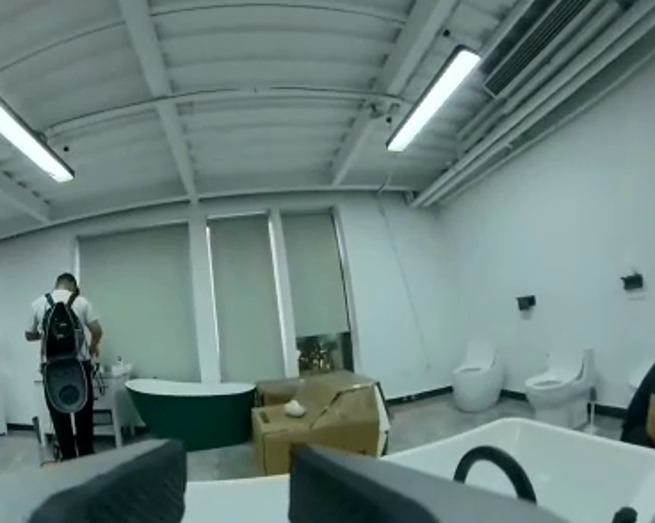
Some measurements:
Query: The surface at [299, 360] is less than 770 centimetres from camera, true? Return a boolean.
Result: True
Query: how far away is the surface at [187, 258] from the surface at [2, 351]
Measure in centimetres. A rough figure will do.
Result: Roughly 301 centimetres.
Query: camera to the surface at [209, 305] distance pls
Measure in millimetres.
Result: Somewhere near 3030 millimetres.
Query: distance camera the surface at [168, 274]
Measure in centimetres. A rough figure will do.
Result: It's roughly 301 centimetres from the lens.
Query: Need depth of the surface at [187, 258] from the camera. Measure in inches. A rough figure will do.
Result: Depth: 124 inches.
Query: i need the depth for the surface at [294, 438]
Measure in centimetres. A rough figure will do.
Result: I'd say 142 centimetres.
